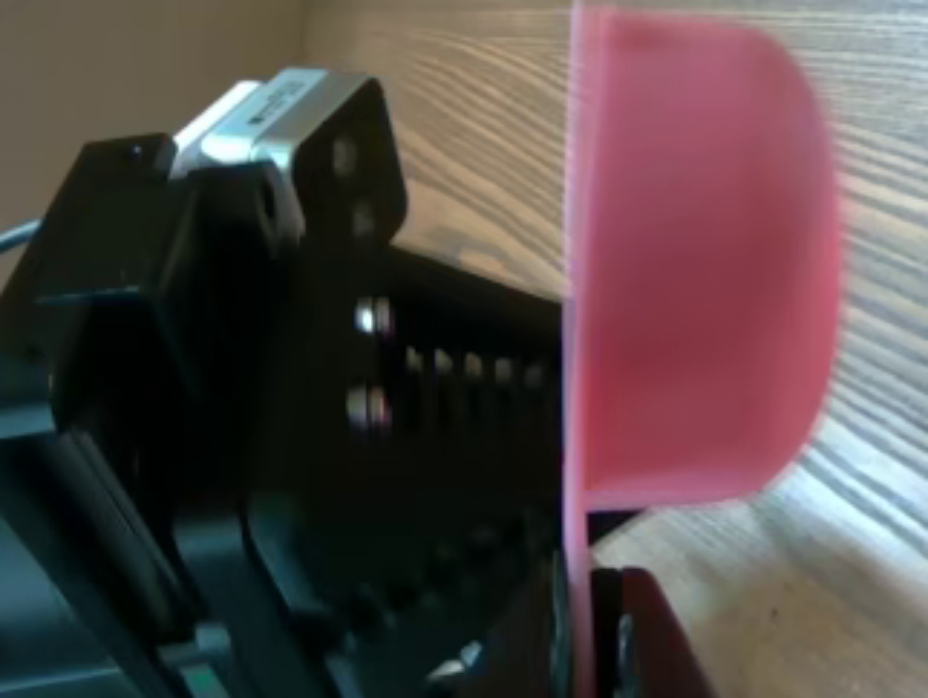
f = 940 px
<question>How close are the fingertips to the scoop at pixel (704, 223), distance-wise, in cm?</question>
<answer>4.7</answer>
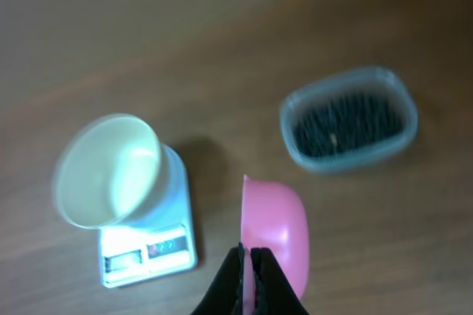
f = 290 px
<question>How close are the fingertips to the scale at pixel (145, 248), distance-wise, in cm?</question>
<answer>37.5</answer>
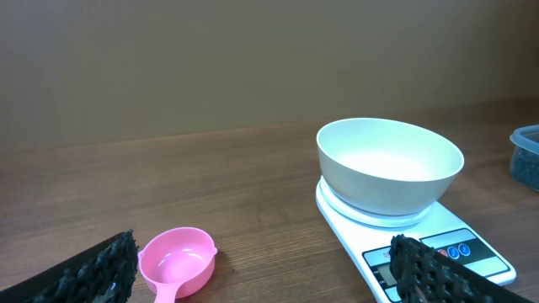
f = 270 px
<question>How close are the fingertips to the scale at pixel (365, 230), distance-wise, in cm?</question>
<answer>25.0</answer>
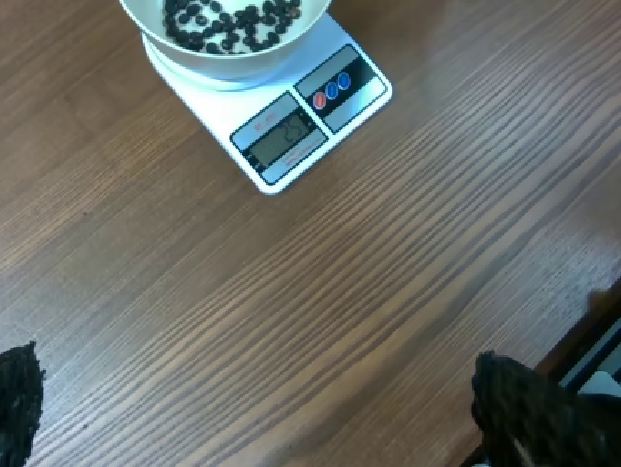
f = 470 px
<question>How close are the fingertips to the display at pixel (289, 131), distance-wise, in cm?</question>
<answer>31.7</answer>
